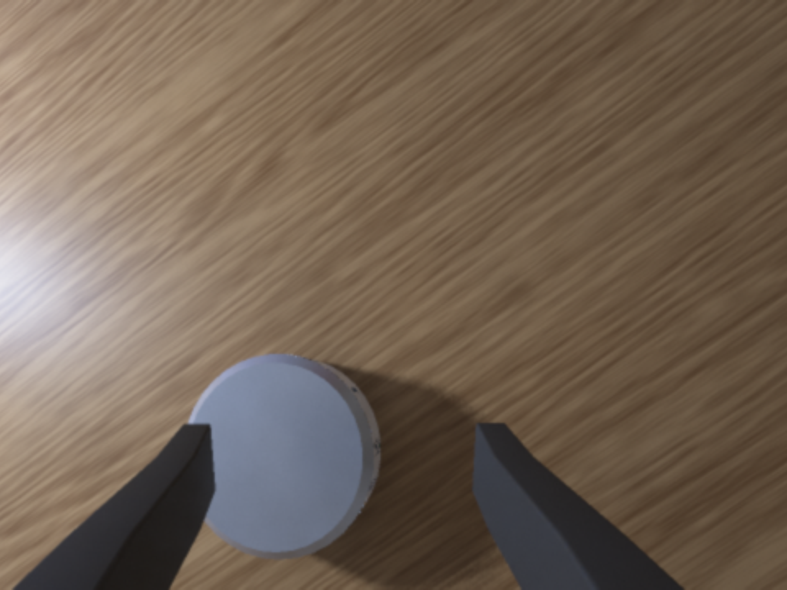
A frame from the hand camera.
Compared with the jaws, the can at (287, 454) is off to the left.
The spot at pixel (258, 438) is located 8.8cm from the end effector's fingertips.
Along the tool axis, the can at (287, 454) sits beyond the tool tip by 6.8cm.
The spot at pixel (725, 397) is located 18.0cm from the end effector's fingertips.
Right now, the spot at pixel (692, 364) is 17.4cm from the gripper tips.
